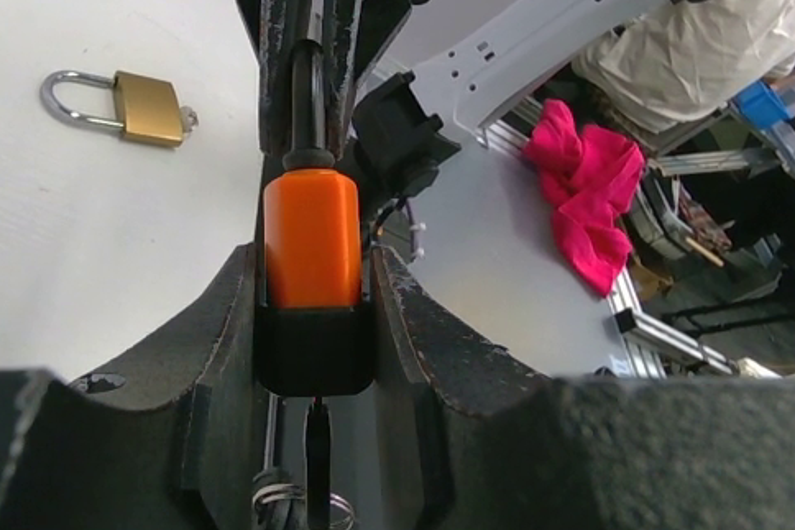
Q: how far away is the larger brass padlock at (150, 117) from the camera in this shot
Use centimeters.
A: 52.9 cm.
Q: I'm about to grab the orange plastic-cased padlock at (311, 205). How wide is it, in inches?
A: 0.7 in.
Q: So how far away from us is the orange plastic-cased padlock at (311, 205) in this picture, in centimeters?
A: 12.4 cm.
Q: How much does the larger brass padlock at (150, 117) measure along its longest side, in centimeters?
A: 13.1 cm.
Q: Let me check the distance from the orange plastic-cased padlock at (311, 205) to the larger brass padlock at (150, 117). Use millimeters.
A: 432 mm.
